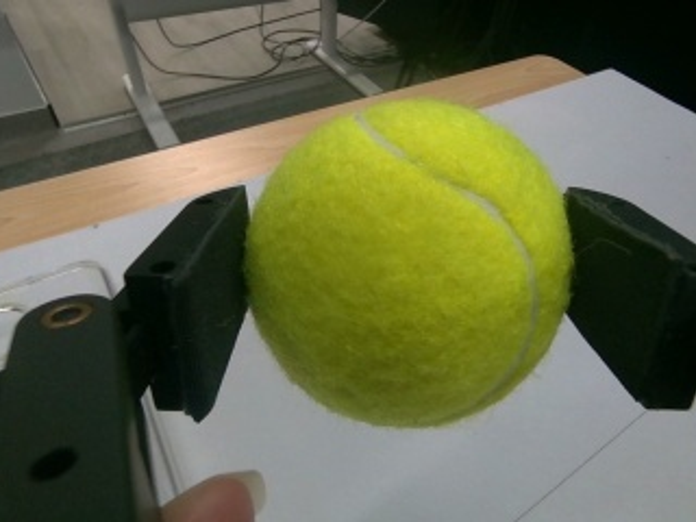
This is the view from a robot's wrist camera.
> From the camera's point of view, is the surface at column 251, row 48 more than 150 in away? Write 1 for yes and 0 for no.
0
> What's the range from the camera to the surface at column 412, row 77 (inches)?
about 76.2 in
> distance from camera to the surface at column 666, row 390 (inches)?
about 3.1 in
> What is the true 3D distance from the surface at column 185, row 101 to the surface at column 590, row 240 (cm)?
about 183.8 cm
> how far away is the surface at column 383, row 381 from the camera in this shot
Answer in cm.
about 8.7 cm
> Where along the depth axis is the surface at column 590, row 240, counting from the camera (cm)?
about 9.3 cm
